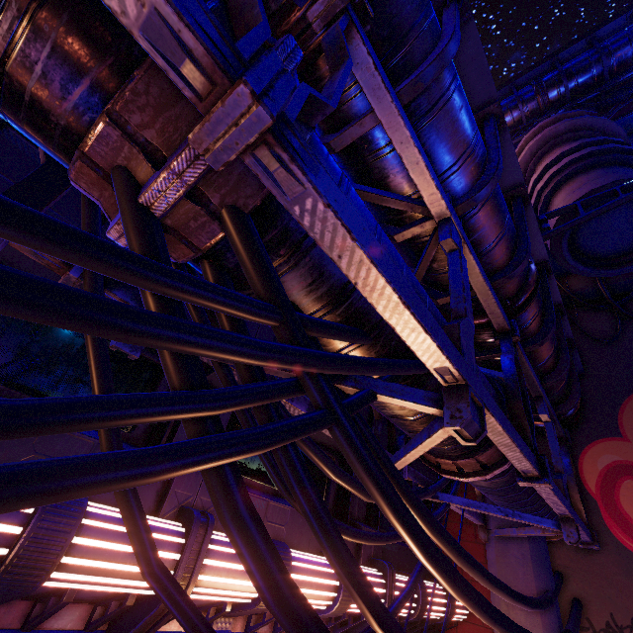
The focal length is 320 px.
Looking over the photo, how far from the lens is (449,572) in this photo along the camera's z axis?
2.62 metres

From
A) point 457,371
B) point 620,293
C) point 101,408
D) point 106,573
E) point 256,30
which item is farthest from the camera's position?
point 620,293

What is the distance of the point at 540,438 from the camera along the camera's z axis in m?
9.08

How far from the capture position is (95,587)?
3.37m

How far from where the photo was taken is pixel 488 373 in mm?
5055

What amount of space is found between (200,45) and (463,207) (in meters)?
3.68

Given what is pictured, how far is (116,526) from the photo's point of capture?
348 centimetres

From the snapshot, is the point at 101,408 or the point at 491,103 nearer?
the point at 101,408

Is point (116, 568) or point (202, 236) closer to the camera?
point (202, 236)

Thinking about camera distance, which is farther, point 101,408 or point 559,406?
point 559,406

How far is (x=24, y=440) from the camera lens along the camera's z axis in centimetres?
349

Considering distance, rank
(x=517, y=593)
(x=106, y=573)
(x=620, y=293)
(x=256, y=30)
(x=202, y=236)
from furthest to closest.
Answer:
(x=620, y=293) > (x=517, y=593) > (x=106, y=573) > (x=202, y=236) > (x=256, y=30)

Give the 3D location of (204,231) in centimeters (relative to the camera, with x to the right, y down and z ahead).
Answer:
(-66, -50, 186)

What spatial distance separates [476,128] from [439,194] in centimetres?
123

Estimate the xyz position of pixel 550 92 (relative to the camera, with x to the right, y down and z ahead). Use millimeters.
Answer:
(19654, -18823, 26594)

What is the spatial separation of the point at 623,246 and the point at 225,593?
11311 millimetres

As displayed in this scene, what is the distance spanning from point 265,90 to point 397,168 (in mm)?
3098

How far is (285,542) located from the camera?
576cm

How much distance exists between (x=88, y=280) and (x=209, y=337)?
1.59 metres

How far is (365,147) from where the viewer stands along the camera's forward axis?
3.75 m

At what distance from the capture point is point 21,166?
411 centimetres

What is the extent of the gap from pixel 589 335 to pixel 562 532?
21.1ft

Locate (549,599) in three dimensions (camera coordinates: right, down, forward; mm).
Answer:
(4312, 5246, 5859)
